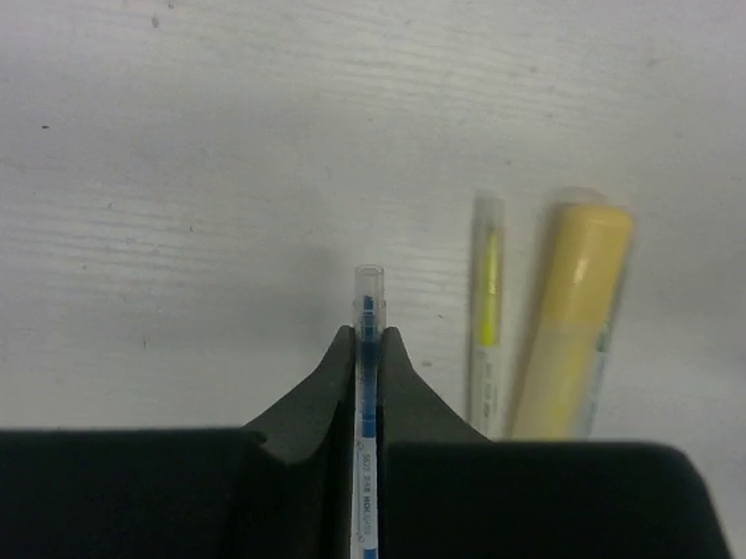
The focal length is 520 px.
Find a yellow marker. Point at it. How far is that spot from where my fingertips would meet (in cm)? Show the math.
Where the fingertips would meet: at (366, 367), depth ≈ 14.8 cm
Yellow marker: at (594, 237), depth ≈ 17.6 cm
Ahead = object depth − fingertip depth = 17.6 − 14.8 = 2.8 cm
Right of the fingertips ≈ 7.6 cm
Down from the fingertips ≈ -4.0 cm
Total distance = √(ahead² + right² + down²) = √(2.8² + 7.6² + (-4.0)²) = 9.0 cm
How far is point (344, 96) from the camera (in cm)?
16.6
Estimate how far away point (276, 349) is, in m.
0.188
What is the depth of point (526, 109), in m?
0.176
